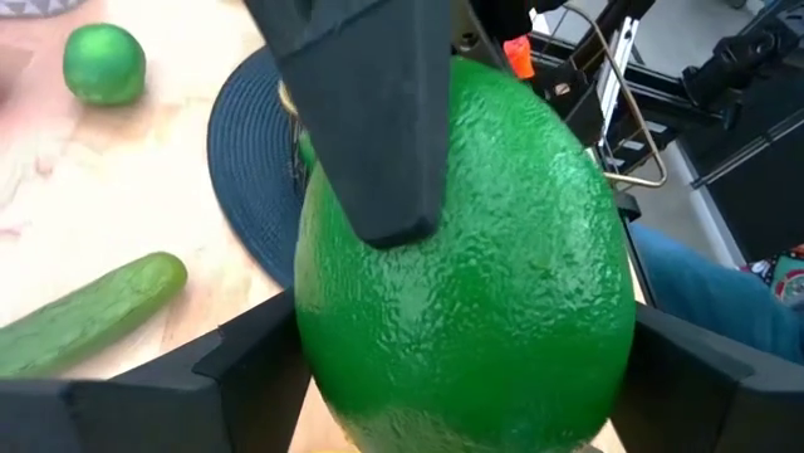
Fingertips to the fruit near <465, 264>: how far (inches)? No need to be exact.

Approx. 2in

